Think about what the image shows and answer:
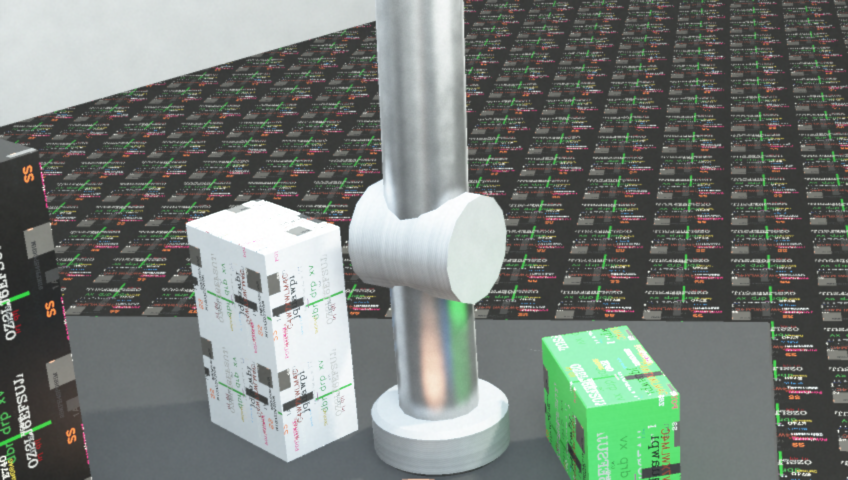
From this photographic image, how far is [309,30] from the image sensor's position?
16.298 feet

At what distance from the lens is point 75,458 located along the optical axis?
3.344 feet

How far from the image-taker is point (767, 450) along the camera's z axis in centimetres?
113.6

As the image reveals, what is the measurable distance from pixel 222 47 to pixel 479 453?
374.7cm

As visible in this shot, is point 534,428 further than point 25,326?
Yes

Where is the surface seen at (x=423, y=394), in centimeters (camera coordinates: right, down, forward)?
(0.0, 10.8, 113.1)

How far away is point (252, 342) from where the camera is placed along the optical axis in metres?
1.15

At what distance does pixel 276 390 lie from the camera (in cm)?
114.8

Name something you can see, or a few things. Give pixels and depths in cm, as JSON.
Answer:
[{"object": "box", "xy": [609, 408], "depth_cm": 104.7}]

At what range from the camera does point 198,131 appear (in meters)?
4.14

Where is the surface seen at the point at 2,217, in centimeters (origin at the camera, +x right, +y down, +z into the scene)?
(-24.5, -1.3, 94.4)

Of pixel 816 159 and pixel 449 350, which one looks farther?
pixel 816 159

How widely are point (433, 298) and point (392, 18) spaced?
0.19 m

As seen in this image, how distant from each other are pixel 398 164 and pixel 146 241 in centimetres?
241.2

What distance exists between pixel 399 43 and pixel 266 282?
193 mm

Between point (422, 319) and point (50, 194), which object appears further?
point (50, 194)

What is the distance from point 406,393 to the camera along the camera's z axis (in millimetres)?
1140

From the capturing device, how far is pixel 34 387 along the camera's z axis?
985 mm
